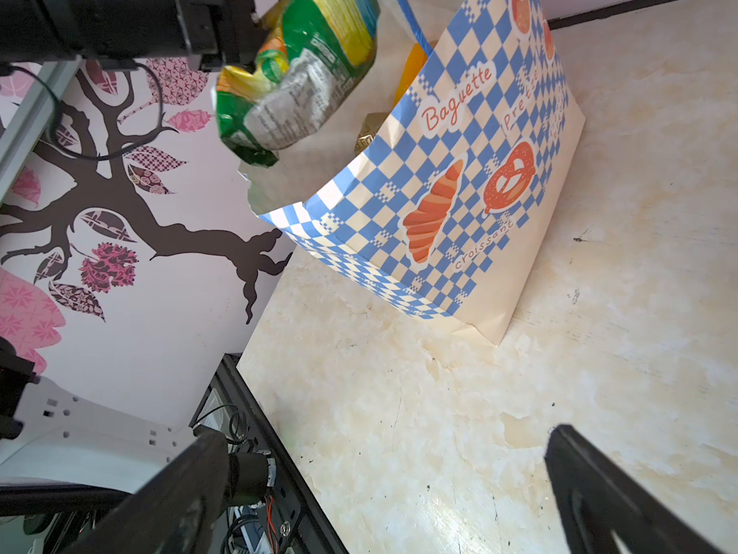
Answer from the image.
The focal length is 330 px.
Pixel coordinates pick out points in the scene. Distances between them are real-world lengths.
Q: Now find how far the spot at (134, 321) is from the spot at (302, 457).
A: 41.6 centimeters
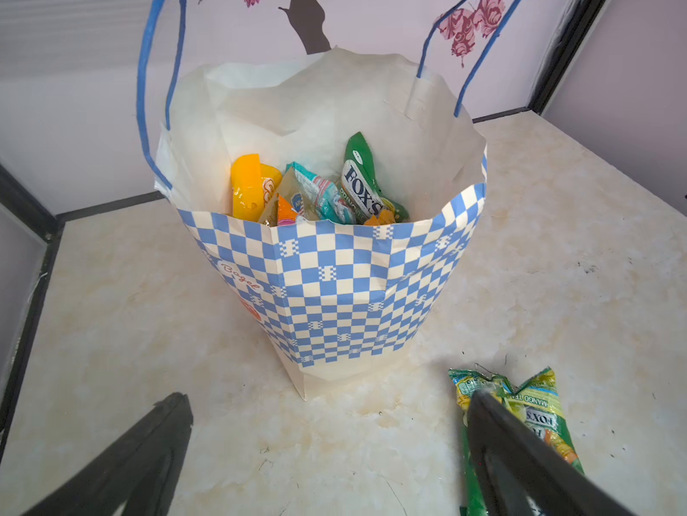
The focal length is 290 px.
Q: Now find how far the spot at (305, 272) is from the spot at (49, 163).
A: 59.2 centimeters
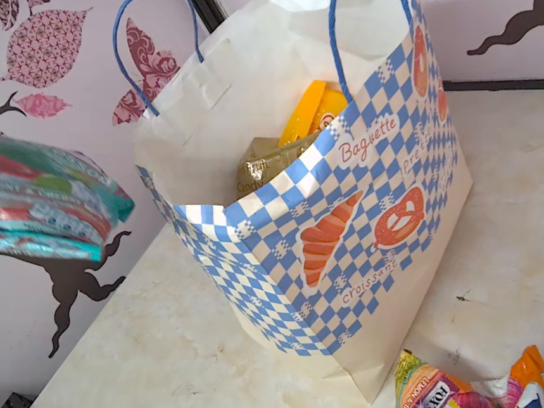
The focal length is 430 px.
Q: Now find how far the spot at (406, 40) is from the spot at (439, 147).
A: 11.2 centimeters
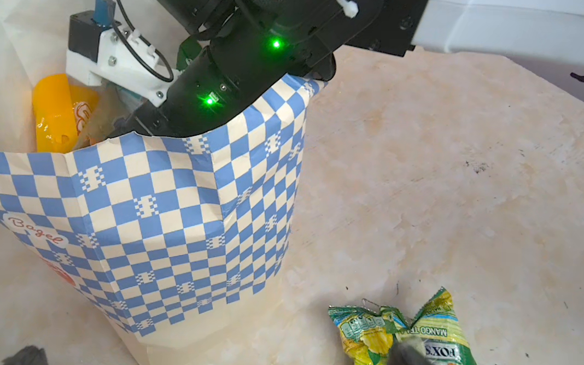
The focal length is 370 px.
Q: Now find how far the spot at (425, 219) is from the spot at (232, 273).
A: 32.0 centimeters
